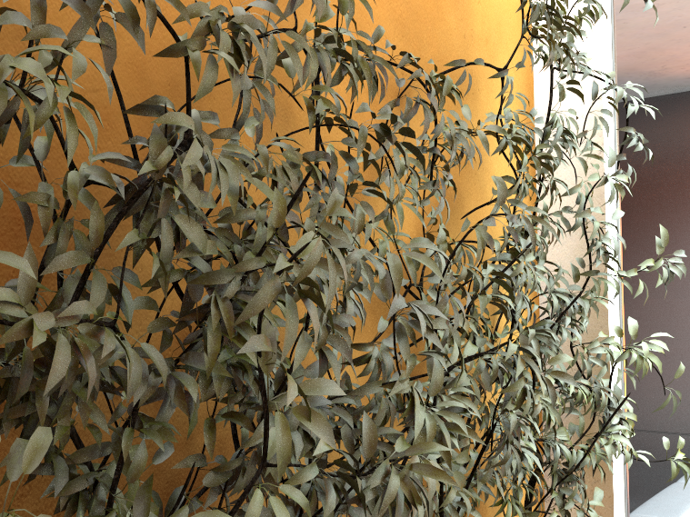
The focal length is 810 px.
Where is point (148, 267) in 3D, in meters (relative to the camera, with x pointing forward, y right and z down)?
(1.52, -0.37, 0.02)

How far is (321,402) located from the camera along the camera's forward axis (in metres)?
1.37

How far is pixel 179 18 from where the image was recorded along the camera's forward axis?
1.14 m

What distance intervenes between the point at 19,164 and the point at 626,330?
5.46 metres

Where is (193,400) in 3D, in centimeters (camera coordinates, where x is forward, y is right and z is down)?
(125, -24, 22)

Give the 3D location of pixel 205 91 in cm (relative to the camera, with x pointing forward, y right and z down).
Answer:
(118, -21, -24)

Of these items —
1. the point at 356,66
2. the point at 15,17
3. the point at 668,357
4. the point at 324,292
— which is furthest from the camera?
the point at 668,357

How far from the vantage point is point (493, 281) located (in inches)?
72.4

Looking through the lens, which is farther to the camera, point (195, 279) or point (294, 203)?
point (294, 203)

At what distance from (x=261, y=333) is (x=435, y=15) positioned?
1.67 m

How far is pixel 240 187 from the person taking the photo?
1.37m

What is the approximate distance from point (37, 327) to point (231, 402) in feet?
1.45

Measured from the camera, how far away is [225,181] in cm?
123

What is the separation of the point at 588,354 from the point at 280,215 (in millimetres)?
1645

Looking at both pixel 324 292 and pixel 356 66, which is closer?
pixel 324 292

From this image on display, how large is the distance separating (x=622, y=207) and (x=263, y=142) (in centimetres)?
476

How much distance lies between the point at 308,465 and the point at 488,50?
1993mm

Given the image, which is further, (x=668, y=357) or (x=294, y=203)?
(x=668, y=357)

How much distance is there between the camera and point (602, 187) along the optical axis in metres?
2.88

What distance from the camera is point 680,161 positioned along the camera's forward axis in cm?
579

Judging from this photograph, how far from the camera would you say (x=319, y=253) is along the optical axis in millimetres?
1026

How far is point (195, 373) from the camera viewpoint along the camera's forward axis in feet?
4.08

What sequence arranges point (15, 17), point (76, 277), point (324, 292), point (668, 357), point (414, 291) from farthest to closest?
point (668, 357), point (414, 291), point (324, 292), point (76, 277), point (15, 17)
